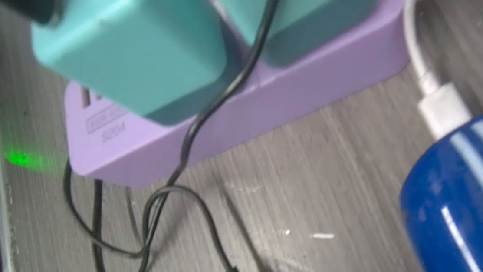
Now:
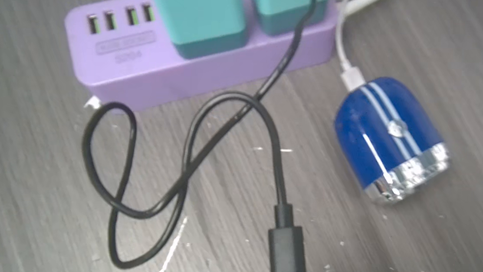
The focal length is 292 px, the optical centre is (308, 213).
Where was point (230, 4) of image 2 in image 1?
[180, 42]
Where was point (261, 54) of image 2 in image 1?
[275, 93]
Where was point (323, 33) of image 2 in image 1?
[379, 32]
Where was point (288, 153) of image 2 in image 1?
[325, 241]
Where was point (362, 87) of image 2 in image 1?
[456, 134]
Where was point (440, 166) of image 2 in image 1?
out of view
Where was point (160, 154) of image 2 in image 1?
[173, 239]
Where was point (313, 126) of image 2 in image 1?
[372, 193]
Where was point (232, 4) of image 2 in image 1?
[183, 41]
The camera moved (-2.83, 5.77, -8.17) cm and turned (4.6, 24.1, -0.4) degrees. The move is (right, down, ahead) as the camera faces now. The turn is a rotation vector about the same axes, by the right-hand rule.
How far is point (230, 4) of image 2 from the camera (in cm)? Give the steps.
Match in image 1: (180, 42)
Lens distortion: small, but non-square pixels can throw off triangulation
Depth: about 14.5 cm
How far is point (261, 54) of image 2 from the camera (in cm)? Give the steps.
Match in image 1: (275, 93)
Lens distortion: small, but non-square pixels can throw off triangulation
Depth: about 18.3 cm
